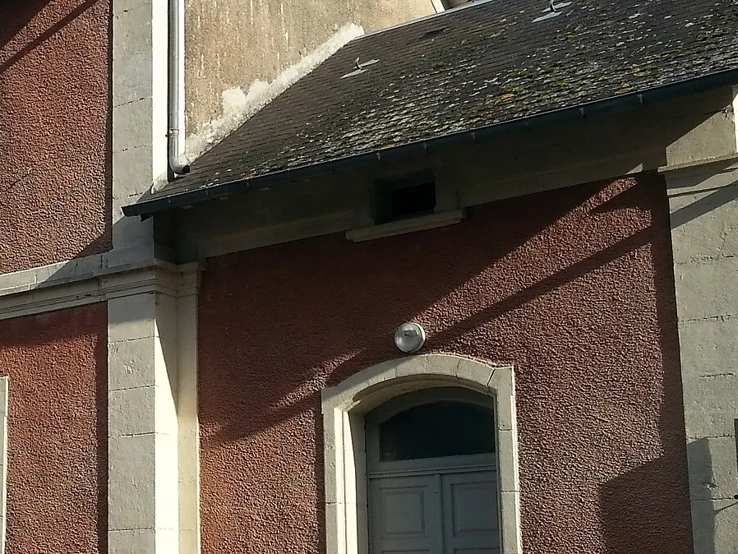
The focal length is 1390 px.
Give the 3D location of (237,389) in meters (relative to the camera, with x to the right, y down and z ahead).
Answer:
(-0.91, 0.78, 9.69)

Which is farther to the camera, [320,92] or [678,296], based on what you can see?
[320,92]

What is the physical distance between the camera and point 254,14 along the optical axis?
1158 centimetres

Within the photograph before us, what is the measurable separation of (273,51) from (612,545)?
17.7 ft

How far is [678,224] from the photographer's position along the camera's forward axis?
8361 mm

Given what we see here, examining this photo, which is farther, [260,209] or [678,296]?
[260,209]

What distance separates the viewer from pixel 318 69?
40.0 feet

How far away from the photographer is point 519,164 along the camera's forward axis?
887cm

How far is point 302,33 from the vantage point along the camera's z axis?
12.3 m

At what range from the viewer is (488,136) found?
8438mm

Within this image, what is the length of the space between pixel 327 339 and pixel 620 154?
2.24m

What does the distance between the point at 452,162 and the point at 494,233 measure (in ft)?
1.80

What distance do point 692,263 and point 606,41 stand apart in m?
1.89

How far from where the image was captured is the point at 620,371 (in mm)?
8396

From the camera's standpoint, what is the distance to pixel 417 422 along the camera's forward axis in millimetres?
9426

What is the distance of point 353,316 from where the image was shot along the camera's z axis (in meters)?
9.32

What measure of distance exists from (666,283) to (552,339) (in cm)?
75

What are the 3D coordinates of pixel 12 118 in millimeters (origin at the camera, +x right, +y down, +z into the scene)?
(-2816, -1262, 10860)

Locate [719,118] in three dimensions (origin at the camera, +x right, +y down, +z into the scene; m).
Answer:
(1.98, -0.90, 8.35)

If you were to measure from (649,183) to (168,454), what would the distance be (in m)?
3.67

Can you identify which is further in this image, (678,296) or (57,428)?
(57,428)
